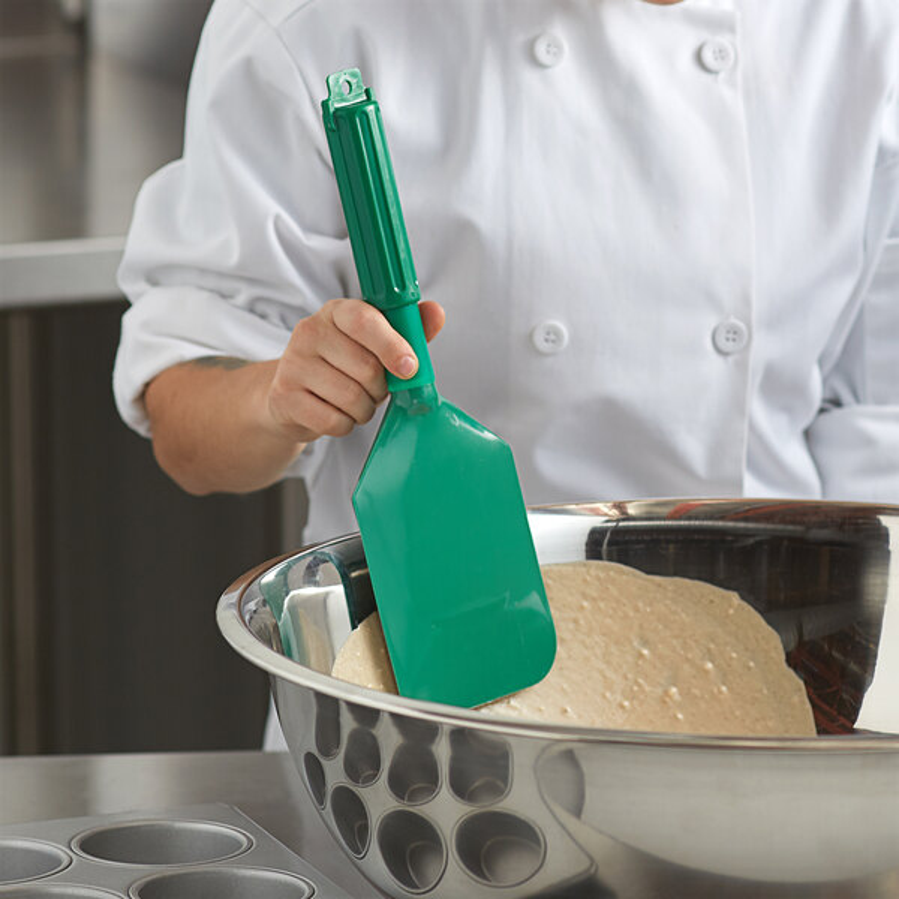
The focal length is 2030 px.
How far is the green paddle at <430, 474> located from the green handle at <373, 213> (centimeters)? 14.5
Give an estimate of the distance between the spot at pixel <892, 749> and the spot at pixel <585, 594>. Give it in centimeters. 33.8
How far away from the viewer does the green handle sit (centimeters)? 103.2
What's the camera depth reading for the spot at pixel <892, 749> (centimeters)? 82.9
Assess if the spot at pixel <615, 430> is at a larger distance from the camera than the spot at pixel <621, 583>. yep
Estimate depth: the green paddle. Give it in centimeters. 108.1
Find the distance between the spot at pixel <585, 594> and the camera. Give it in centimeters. 114.8
